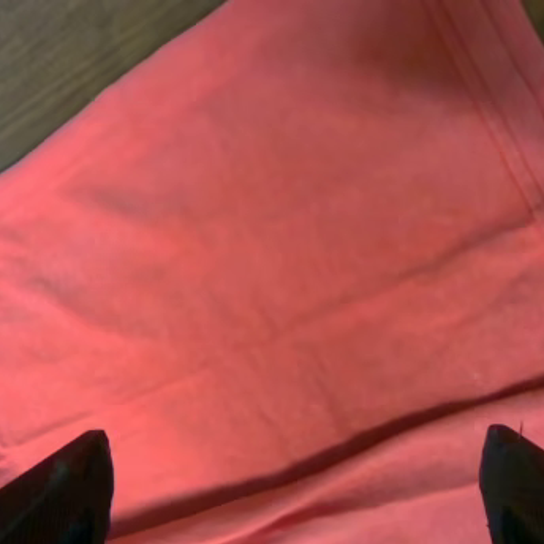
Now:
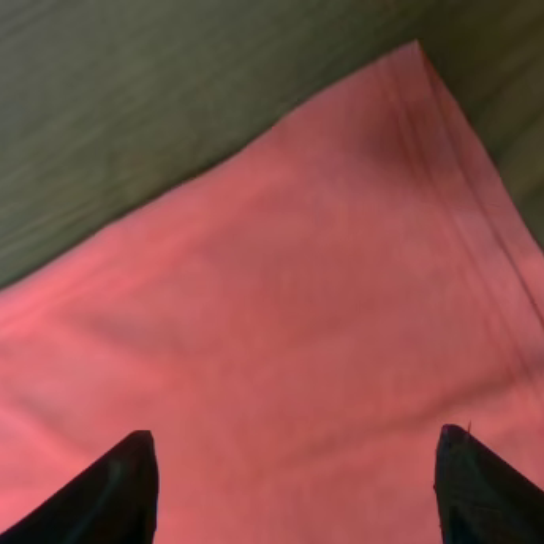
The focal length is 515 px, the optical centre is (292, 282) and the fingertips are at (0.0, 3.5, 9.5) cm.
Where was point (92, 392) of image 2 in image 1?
[105, 266]
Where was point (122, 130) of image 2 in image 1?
out of view
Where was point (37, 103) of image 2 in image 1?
out of view
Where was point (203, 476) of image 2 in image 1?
[219, 339]
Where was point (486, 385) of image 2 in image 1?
[504, 224]
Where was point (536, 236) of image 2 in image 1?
out of view
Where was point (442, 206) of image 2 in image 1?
[455, 36]
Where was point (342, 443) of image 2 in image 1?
[356, 296]
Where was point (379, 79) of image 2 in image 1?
out of view
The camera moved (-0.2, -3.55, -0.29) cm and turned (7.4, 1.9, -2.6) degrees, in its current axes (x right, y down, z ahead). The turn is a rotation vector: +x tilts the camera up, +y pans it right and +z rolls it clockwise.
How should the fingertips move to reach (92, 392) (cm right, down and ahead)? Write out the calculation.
In image 1: (105, 266)
Lens distortion: small
Without the rotation = (105, 266) rotated by (-7.4, -1.9, 2.6) degrees = (84, 324)
Disparity in y = 324 - 392 = -68 px
Pixels from centre = 324 - 282 = 42 px
Depth = (focal length × move down - pixels from centre × move ahead) / disparity = (515 × (-3.55) - 42 × (-0.29)) / (-68) = (-1828.25 - (-12.18)) / (-68) = -1816.07 / (-68) = 26.7 cm
Right of the camera = (x - centre x) × depth / focal length = (92 - 292) × 26.7 / 515 = -10.4 cm
Down from the camera = (y - centre y) × depth / focal length = (392 - 282) × 26.7 / 515 = 5.7 cm
Offset = (right, down, depth) - fingertips = (-10.4, 5.7, 26.7) - (0.0, 3.5, 9.5) = (-10.4, 2.2, 17.2) cm
Between the fingers? no
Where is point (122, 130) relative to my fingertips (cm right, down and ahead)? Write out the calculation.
In image 1: out of view, so can't triangulate
Estimated depth ≈ 25.9 cm
Right of the camera = (x - centre x) × depth / focal length = (122 - 292) × 25.9 / 515 = -8.5 cm
Down from the camera = (y - centre y) × depth / focal length = (130 - 282) × 25.9 / 515 = -7.6 cm
Offset = (right, down, depth) - fingertips = (-8.5, -7.6, 25.9) - (0.0, 3.5, 9.5) = (-8.5, -11.1, 16.4) cm
Between the fingers? no
